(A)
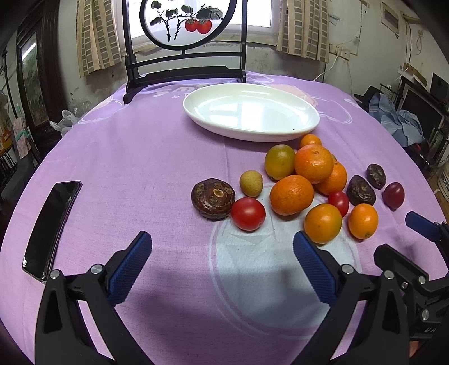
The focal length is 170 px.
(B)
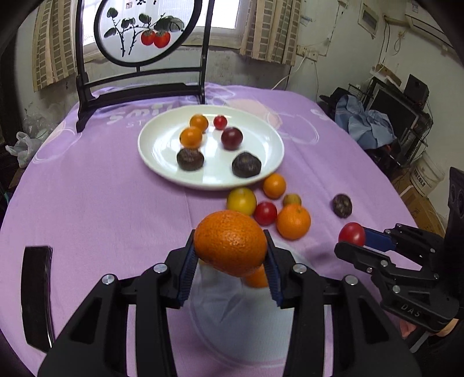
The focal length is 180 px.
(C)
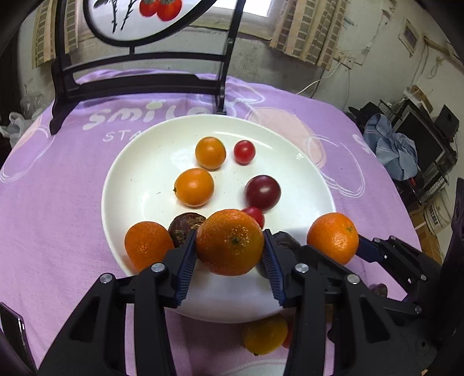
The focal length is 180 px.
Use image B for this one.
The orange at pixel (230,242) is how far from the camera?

About 86 mm

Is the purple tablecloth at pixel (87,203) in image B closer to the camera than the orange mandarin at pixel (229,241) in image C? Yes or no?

No

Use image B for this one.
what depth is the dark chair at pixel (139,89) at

About 380 mm

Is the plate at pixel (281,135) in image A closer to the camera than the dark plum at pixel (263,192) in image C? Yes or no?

No

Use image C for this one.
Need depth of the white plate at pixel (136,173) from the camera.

About 184 mm

